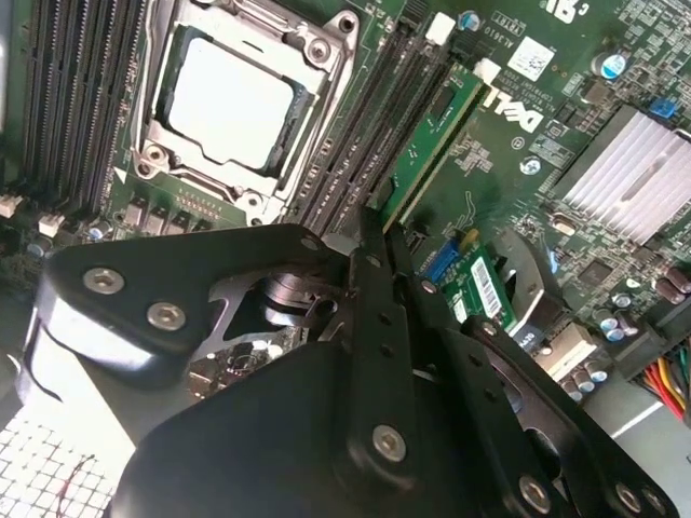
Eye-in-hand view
what is distance of the spot at pixel column 296, row 171 to the camera
I need it in cm. Return JSON.

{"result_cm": 18.6}

Which is farther away in this picture, the spot at pixel column 30, row 109 or the spot at pixel column 638, row 48? Return JSON.

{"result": "spot at pixel column 30, row 109"}

What's the camera's distance to the spot at pixel column 285, row 287? I need it in cm. Return JSON.

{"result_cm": 11.1}

What depth does the camera see the green stick at column 432, row 141 at? I need it in cm. Return JSON.

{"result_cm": 15.2}

From the camera, how far is the socket at column 233, row 97? I need it in cm. Return JSON.

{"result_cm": 16.8}

If I'm looking through this camera, how far away is the spot at pixel column 71, row 500? I need it in cm. Return JSON.

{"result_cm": 18.4}

Depth estimate for the spot at pixel column 183, row 24, please. I need it in cm. Return JSON.

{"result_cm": 15.7}

